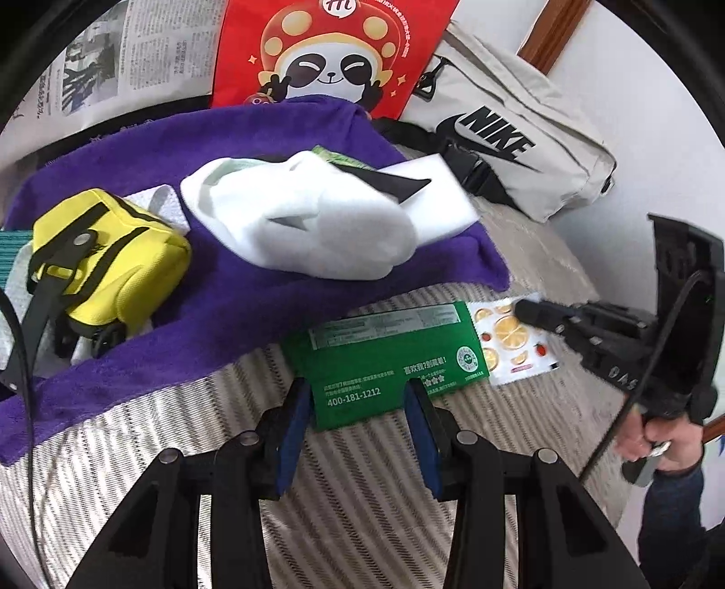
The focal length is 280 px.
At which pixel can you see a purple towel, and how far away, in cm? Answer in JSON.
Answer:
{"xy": [226, 290], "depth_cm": 13.6}

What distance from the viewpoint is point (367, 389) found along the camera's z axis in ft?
0.447

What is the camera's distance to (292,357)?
0.436ft

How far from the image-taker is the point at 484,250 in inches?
7.12

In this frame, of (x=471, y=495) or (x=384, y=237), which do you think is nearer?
(x=471, y=495)

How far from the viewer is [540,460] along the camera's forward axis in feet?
0.202

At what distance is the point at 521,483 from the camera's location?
0.203 ft

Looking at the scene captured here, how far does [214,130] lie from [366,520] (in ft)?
0.966

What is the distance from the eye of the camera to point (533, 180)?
0.923 ft

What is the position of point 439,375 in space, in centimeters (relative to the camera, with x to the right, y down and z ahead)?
(4.6, 3.4, 15.2)

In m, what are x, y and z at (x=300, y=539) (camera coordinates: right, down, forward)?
(-0.026, 0.099, 0.092)

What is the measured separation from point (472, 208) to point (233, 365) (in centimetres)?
15.7

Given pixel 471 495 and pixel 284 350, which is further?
pixel 284 350

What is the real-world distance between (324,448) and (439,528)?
0.077 m

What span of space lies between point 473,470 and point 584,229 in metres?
0.603

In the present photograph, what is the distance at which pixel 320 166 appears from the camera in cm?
9.8

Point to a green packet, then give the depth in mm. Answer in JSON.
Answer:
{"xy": [385, 354], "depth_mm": 148}

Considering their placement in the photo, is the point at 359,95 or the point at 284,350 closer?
the point at 284,350

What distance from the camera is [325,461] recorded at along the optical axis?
11.4cm

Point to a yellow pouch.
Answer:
(113, 258)
